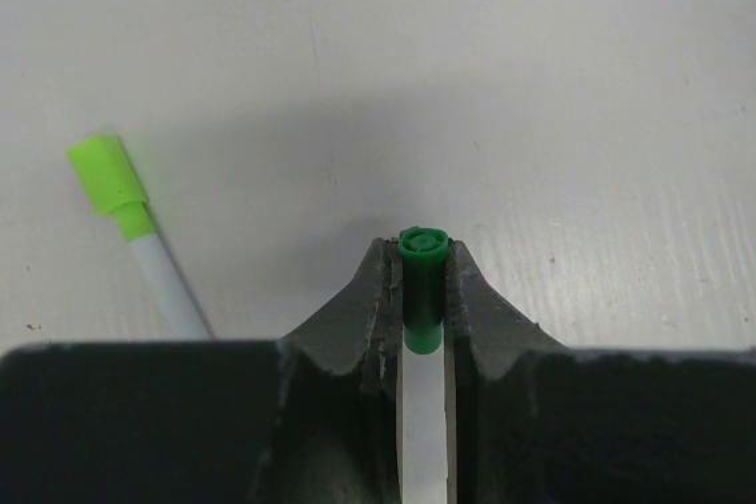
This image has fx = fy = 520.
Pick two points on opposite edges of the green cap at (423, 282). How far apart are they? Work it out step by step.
Real size ≈ 3.5 cm
Edges: (423, 227), (423, 354)
Apparent size = 354 − 227 = 127 px
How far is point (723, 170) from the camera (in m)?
0.181
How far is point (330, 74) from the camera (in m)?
0.179
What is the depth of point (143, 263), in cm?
16.9
